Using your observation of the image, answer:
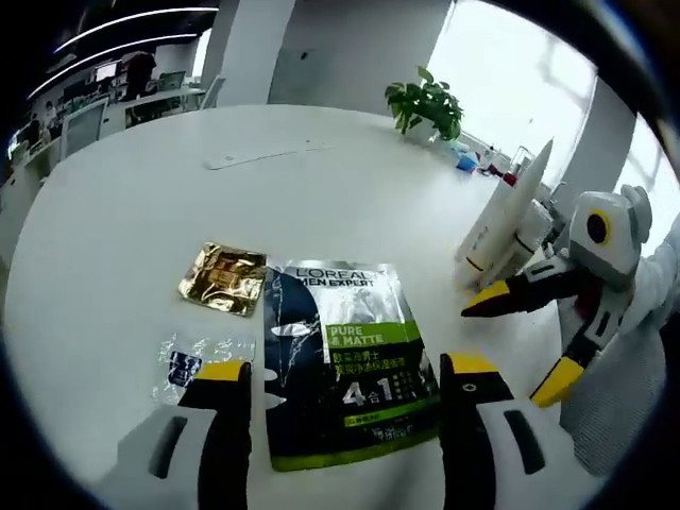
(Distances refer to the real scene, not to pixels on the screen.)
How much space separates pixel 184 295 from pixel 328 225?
16.2 cm

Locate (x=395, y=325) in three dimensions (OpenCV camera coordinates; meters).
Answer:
(0.040, 0.055, 0.167)

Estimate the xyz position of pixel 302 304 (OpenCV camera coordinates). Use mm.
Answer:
(-31, 36, 160)

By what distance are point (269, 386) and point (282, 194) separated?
0.716 feet

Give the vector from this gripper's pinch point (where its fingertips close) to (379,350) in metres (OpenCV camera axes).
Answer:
(0.028, 0.017, 0.025)

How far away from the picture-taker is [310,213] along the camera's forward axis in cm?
25.2

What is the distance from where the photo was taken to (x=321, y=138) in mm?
497

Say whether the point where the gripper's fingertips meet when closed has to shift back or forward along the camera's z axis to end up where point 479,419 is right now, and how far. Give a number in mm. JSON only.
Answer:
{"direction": "back", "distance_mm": 72}

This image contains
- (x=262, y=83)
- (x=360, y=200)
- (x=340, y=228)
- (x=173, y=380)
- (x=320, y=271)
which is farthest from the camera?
(x=262, y=83)

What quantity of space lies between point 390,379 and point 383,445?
4.8cm

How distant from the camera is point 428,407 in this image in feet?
0.404

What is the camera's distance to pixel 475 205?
468mm

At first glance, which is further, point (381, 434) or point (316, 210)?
point (316, 210)

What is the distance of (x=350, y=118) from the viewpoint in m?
0.877

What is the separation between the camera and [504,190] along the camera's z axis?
196mm

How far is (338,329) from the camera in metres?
0.152

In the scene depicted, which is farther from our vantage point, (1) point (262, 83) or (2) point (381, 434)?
(1) point (262, 83)

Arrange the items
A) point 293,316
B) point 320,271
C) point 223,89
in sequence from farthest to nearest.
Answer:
point 223,89
point 320,271
point 293,316

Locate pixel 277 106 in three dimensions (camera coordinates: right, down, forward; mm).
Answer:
(-283, -627, 773)

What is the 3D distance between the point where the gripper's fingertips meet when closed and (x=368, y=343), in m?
0.035

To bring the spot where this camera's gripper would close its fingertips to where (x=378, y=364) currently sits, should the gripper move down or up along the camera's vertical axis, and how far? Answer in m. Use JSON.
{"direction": "down", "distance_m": 0.025}

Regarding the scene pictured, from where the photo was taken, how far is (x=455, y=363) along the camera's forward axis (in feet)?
0.306

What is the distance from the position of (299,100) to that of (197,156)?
9.953ft

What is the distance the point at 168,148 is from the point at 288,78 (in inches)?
125.30

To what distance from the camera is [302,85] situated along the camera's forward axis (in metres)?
2.411

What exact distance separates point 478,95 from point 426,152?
1773 millimetres

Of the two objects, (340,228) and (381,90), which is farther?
(381,90)
